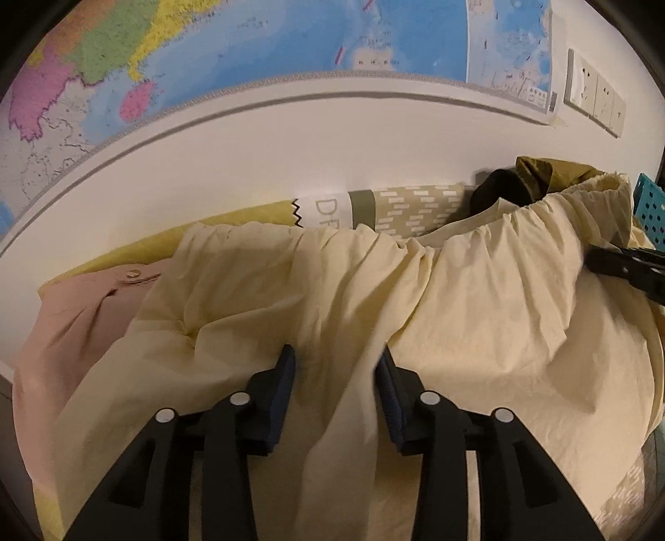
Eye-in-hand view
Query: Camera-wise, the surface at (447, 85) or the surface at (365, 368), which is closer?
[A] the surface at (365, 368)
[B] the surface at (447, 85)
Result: A
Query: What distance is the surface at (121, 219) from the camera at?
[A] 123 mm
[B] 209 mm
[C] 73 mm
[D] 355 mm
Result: B
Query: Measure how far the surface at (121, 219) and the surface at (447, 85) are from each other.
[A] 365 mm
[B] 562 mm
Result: A
